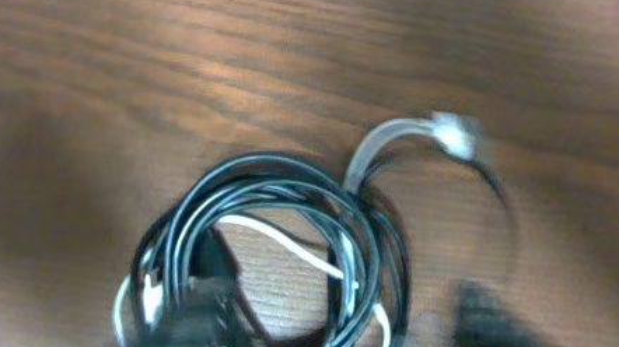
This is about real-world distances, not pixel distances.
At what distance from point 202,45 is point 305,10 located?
6.2 cm

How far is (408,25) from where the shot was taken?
0.26 meters

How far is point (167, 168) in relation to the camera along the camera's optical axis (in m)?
0.25

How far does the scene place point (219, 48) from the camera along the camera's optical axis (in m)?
0.26

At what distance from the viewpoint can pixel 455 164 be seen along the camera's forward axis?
25.4cm

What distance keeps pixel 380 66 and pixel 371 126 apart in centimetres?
3.6

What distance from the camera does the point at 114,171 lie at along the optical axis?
9.73 inches

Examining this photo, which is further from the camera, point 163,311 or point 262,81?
point 262,81

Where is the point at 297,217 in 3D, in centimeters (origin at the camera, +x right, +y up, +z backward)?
(-0.6, -2.4, -24.8)

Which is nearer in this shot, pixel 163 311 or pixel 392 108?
pixel 163 311

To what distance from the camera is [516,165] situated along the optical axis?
0.26m

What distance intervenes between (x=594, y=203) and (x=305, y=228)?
0.17 meters

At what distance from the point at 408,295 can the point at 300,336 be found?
0.202ft

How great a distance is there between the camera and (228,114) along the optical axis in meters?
0.25

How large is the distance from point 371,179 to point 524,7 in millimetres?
140

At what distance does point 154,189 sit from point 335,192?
97 mm

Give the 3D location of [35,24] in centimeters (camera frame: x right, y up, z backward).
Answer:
(-15.2, 8.3, -25.5)

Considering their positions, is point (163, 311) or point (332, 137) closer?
point (163, 311)

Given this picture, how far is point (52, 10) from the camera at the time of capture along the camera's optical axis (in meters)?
0.26

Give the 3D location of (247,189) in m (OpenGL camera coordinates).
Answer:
(-0.032, -0.008, -0.238)

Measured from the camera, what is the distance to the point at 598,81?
262 mm
